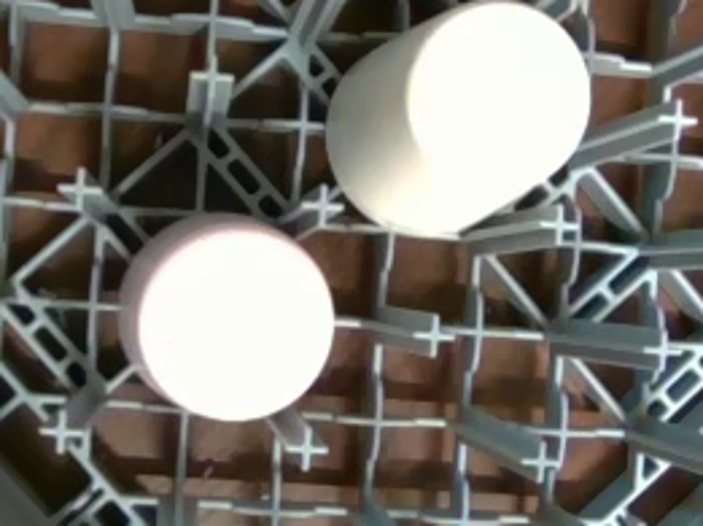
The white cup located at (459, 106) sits 0.257 m from the camera.
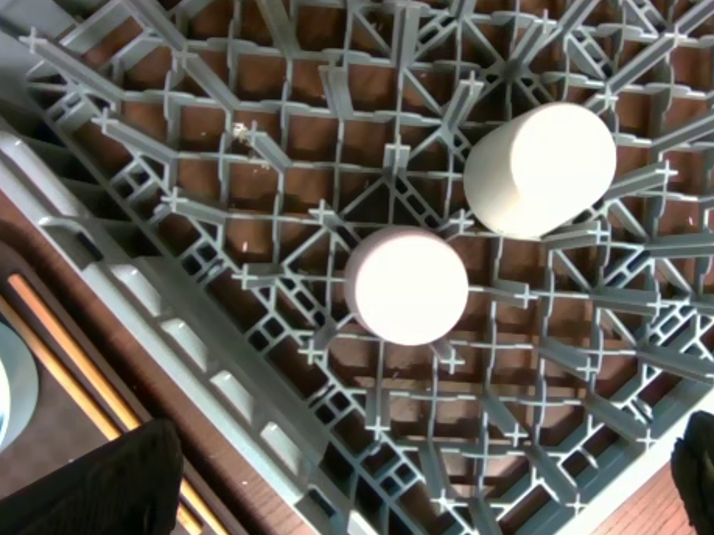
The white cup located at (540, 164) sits 0.257 m from the camera.
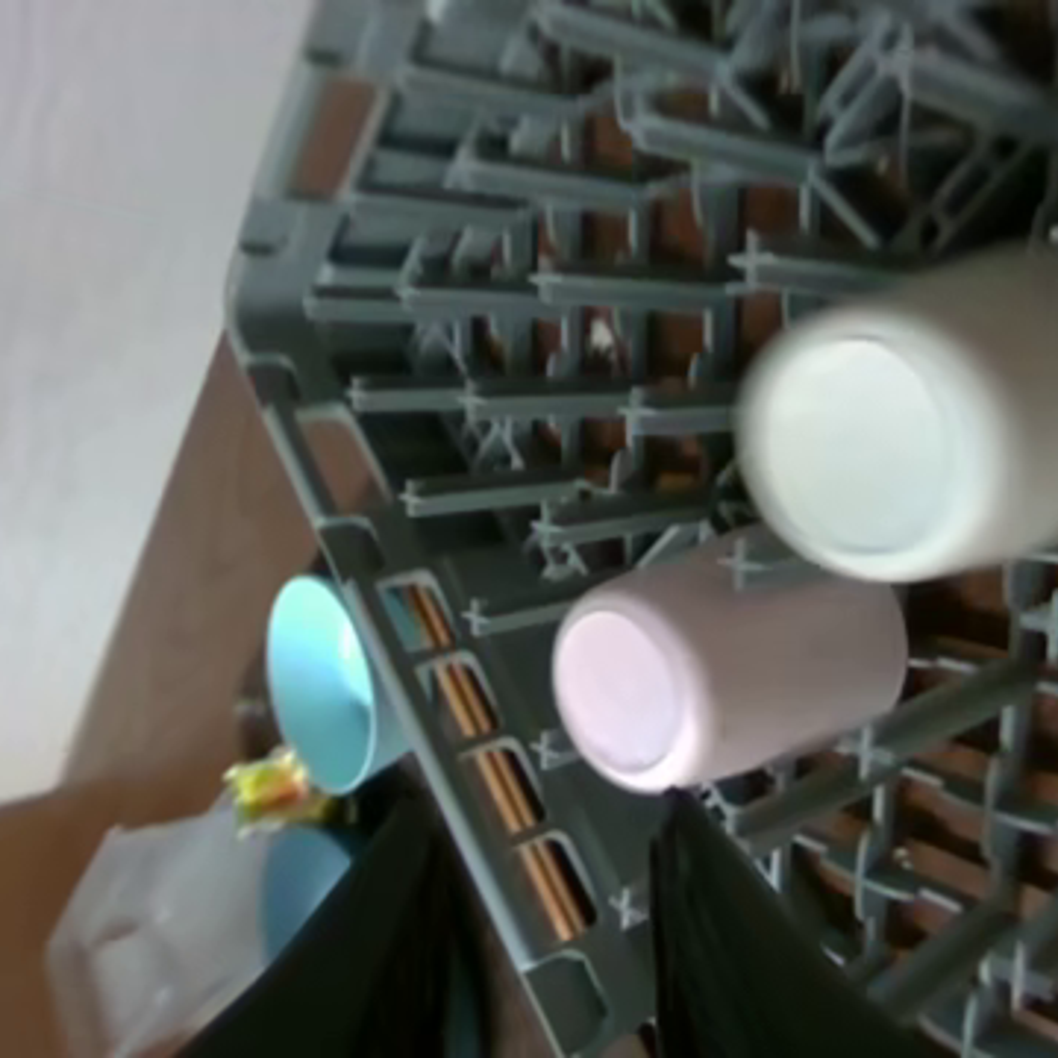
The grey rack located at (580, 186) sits 0.332 m from the camera.
